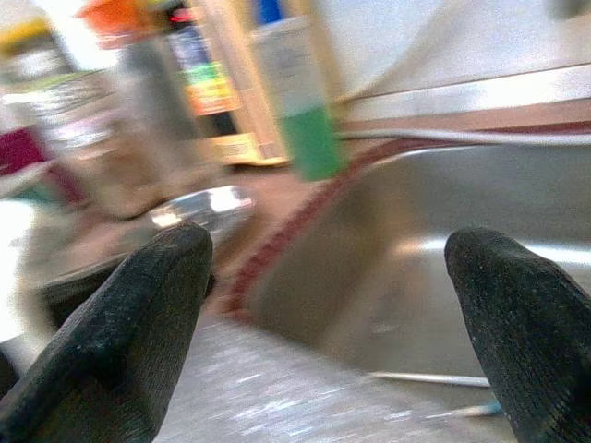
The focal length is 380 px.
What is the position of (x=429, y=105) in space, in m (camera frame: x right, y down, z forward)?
(0.179, -0.147, 0.492)

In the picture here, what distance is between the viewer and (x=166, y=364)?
7.2cm

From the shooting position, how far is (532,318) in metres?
0.07

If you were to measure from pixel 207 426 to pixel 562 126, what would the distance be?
0.41 metres

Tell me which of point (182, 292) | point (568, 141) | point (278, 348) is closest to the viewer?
point (182, 292)

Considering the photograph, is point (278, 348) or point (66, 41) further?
point (66, 41)

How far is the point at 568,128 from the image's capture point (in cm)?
35.9

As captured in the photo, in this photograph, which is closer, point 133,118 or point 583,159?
point 583,159

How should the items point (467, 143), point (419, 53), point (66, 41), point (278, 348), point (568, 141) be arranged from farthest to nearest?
point (66, 41) > point (419, 53) > point (467, 143) > point (568, 141) > point (278, 348)

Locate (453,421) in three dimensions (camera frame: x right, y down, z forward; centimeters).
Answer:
(6.2, 8.0, 14.3)

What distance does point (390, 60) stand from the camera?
488 millimetres

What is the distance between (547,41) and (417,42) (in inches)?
5.36

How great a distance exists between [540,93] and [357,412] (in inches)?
16.62

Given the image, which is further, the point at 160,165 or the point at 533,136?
the point at 160,165

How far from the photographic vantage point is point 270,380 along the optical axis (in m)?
0.19

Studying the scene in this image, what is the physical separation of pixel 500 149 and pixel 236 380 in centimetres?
34.9

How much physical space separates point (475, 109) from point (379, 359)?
325 millimetres

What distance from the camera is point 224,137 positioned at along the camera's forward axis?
0.49 m

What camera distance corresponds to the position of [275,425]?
168mm

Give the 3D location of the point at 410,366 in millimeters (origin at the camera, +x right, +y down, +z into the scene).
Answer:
(117, 153, 373)

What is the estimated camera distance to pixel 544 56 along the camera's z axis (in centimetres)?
39.6

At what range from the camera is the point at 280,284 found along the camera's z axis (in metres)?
0.34

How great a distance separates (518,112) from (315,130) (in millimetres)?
235
